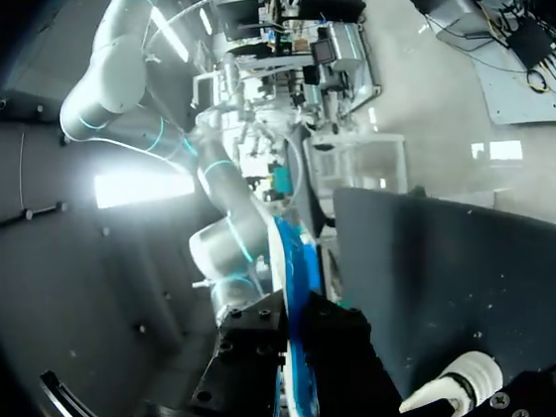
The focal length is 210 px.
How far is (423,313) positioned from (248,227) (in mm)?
311

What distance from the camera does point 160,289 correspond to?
300.6 centimetres

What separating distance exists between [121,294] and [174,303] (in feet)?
4.425

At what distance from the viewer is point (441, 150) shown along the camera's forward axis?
0.869 m

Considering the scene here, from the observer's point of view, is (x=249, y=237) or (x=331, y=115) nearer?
(x=249, y=237)

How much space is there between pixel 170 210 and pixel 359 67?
153.43 inches

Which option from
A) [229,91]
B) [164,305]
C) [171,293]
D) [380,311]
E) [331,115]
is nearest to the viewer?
[380,311]

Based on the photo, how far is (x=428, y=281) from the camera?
0.660 ft

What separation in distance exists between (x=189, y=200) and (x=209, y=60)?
366.1 cm

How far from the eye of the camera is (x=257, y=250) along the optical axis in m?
0.373

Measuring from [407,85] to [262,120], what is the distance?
4168 millimetres

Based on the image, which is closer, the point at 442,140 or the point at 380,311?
the point at 380,311

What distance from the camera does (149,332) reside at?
93.65 inches

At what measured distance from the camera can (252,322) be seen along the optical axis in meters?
0.077

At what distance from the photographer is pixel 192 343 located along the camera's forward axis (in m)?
3.103

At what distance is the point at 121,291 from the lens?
6.917 ft

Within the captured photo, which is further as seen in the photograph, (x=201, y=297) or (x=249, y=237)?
(x=201, y=297)

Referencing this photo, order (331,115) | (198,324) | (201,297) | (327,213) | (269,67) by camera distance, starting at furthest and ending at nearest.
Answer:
1. (201,297)
2. (198,324)
3. (331,115)
4. (269,67)
5. (327,213)

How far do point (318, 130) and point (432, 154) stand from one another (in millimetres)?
2535

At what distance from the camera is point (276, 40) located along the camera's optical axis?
1.612 metres

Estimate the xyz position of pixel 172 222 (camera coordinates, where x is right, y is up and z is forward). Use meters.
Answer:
(-2.116, -0.266, 3.812)

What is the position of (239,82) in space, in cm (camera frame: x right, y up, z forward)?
(-31.8, 99.3, 143.2)

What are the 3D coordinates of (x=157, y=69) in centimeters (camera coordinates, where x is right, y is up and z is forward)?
(-246.0, 278.5, 297.6)
